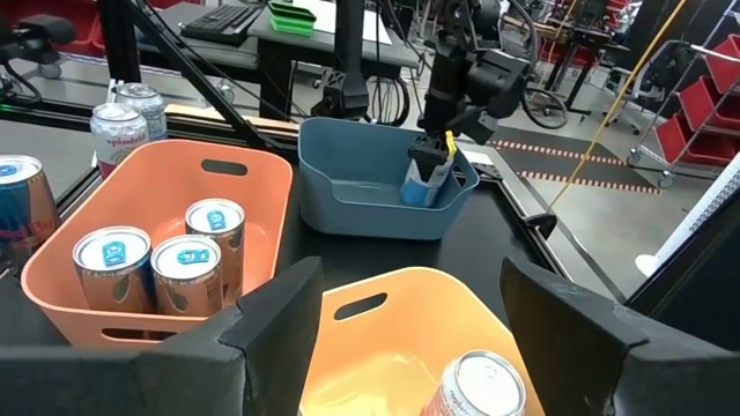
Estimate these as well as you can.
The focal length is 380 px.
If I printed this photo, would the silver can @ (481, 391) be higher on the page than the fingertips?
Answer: No.
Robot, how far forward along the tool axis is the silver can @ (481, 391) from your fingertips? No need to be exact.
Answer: 12 cm ahead.
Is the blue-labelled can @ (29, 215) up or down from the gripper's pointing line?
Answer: Shift down.
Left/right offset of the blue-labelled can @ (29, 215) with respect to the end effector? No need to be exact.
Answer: Roughly 34 cm to the left.
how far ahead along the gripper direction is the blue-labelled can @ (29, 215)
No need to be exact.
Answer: 23 cm from the fingertips.
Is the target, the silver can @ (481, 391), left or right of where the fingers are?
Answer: Confirmed: right.
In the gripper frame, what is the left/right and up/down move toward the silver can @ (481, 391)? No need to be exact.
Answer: Move the gripper 7 cm to the right and 17 cm down.
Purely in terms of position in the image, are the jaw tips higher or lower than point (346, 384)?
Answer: In the image, the jaw tips appear higher than point (346, 384).
